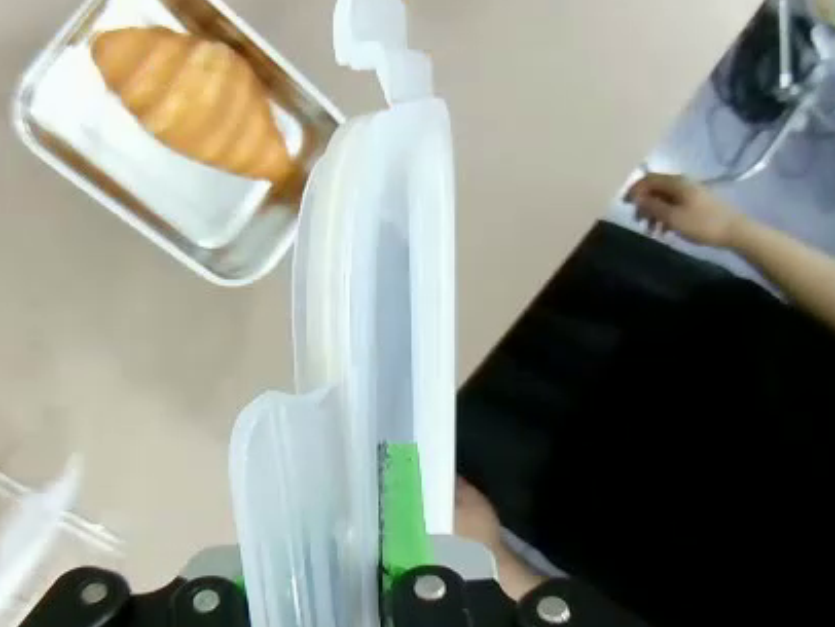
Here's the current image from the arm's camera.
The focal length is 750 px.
[request] For the container at column 225, row 225 to come late in a sideways sweep across the picture, which side should the sweep start on, left or right?
(A) right
(B) left
[reply] (A) right
[request] Between saying the container at column 225, row 225 is on the photo's right and saying it is on the photo's left, which is accurate, the first or the second?
(A) the second
(B) the first
[reply] (A) the second
